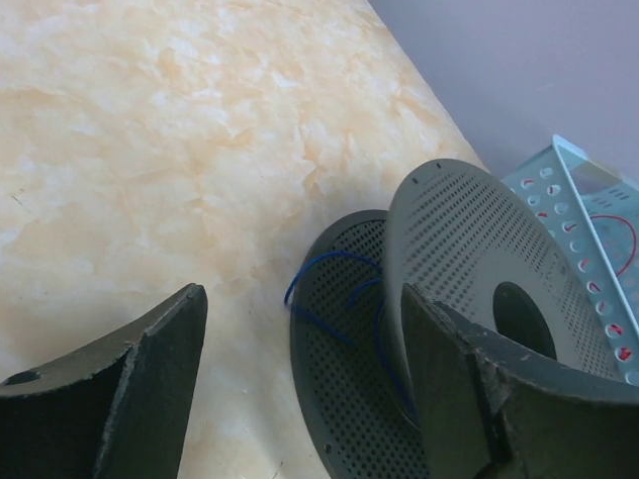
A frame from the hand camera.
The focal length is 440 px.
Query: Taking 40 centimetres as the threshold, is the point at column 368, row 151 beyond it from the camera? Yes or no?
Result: no
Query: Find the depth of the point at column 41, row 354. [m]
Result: about 0.144 metres
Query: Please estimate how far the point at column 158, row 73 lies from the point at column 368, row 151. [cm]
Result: about 15.6 centimetres
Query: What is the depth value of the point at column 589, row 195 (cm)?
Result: about 43.8 centimetres
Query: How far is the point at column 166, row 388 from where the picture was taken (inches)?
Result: about 4.1 inches
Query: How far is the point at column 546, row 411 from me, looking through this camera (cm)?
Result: about 6.3 centimetres
